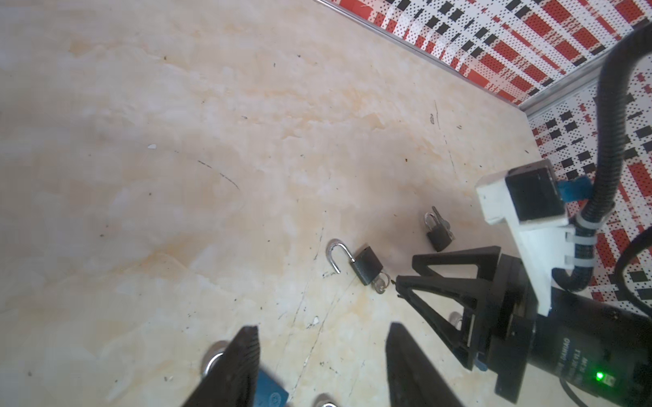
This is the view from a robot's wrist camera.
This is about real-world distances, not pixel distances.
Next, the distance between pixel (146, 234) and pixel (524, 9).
733 millimeters
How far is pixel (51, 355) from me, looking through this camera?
187 millimeters
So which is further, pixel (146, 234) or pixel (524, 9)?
Pixel (524, 9)
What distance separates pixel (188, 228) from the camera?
249 millimeters
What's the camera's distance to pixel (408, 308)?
338 millimeters
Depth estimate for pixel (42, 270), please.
196 millimeters
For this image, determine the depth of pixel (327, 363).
272 millimeters
